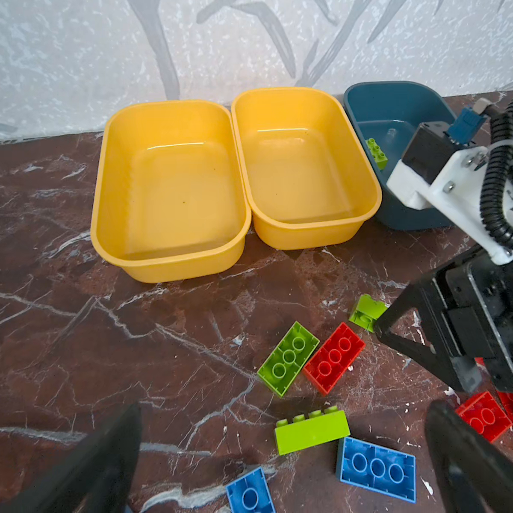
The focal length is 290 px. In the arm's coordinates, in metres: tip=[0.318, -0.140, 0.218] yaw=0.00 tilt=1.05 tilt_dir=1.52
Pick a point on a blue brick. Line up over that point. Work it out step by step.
Blue brick: at (374, 467)
Where the gripper would land: (261, 447)
Offset right in the picture ≈ 0.100 m
Offset up in the picture ≈ -0.016 m
Picture right, in the arm's axes = (cos(yaw), sin(yaw)) = (cos(0.00), sin(0.00)) = (1.000, 0.000)
Picture up, in the arm's axes = (-sin(yaw), cos(yaw)) = (0.000, 1.000)
Move = offset right * picture right + offset up * picture up = 0.100 * (1.000, 0.000) + (-0.016) * (0.000, 1.000) = (0.100, -0.016) m
New position = tip + move = (0.318, -0.140) + (0.100, -0.016) = (0.418, -0.156) m
Distance to move = sqrt(0.100^2 + (-0.016)^2) = 0.101 m
Already lined up (within 0.02 m)? 0.101 >= 0.02, so no
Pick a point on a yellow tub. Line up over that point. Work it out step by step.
Yellow tub: at (171, 209)
Where the gripper would land: (261, 447)
Offset right in the picture ≈ -0.129 m
Offset up in the picture ≈ 0.256 m
Picture right, in the arm's axes = (cos(yaw), sin(yaw)) = (cos(0.00), sin(0.00)) = (1.000, 0.000)
Picture up, in the arm's axes = (-sin(yaw), cos(yaw)) = (0.000, 1.000)
Move = offset right * picture right + offset up * picture up = -0.129 * (1.000, 0.000) + 0.256 * (0.000, 1.000) = (-0.129, 0.256) m
New position = tip + move = (0.318, -0.140) + (-0.129, 0.256) = (0.189, 0.116) m
Distance to move = sqrt((-0.129)^2 + 0.256^2) = 0.287 m
Already lined up (within 0.02 m)? 0.287 >= 0.02, so no
